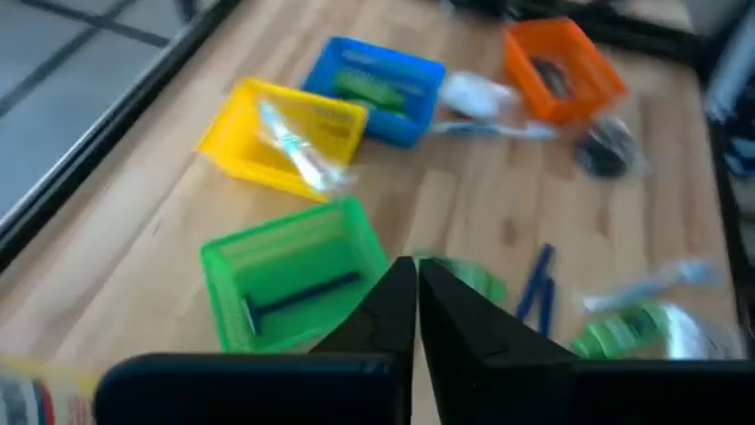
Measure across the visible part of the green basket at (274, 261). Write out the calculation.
Physical size: about 15.1 cm
Opposite edges: (212, 309), (384, 253)
Apparent size = sqrt((384 - 212)^2 + (309 - 253)^2) = 181 px
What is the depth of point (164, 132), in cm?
46.5
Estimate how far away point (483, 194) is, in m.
0.47
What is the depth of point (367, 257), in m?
0.38
